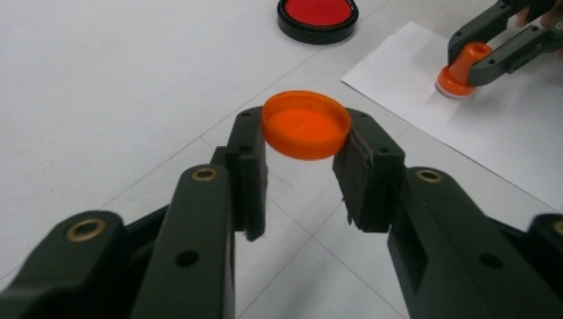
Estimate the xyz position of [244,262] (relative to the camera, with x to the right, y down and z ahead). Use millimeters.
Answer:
(-18, 50, 141)

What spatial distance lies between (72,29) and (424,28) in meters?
0.300

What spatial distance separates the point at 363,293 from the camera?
5.31 inches

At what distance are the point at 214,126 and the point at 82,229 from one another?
13.4 centimetres

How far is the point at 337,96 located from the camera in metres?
0.204

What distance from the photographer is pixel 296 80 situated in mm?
212

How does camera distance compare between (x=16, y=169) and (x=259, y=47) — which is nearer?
(x=16, y=169)

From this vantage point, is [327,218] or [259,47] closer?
[327,218]

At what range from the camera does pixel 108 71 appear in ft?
0.696

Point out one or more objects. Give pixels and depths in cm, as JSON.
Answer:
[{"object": "cap", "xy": [306, 124], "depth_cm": 8.9}]

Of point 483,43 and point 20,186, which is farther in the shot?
point 483,43

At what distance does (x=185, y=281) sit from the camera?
0.152ft

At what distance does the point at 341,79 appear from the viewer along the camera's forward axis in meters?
0.213

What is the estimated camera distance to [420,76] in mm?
217

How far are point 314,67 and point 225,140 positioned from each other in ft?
0.305

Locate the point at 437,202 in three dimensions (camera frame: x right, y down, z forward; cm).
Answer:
(3.4, 0.9, 6.3)

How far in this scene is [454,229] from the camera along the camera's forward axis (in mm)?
56

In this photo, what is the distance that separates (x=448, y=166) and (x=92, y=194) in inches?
8.15
